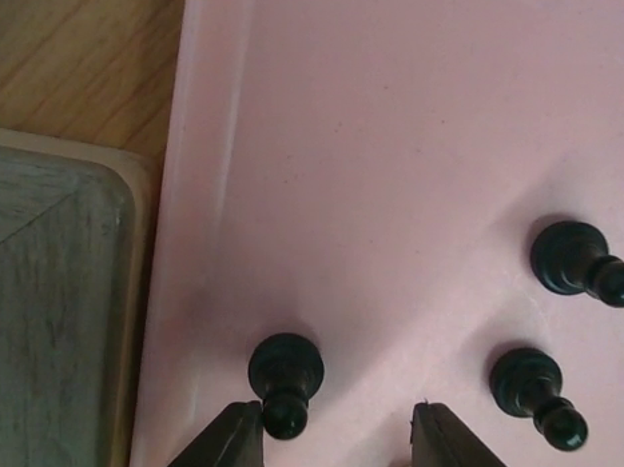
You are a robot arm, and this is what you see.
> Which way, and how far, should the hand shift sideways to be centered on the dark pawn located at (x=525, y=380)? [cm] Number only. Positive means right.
4.0
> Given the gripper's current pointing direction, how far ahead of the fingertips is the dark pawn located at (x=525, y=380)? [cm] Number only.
1.7
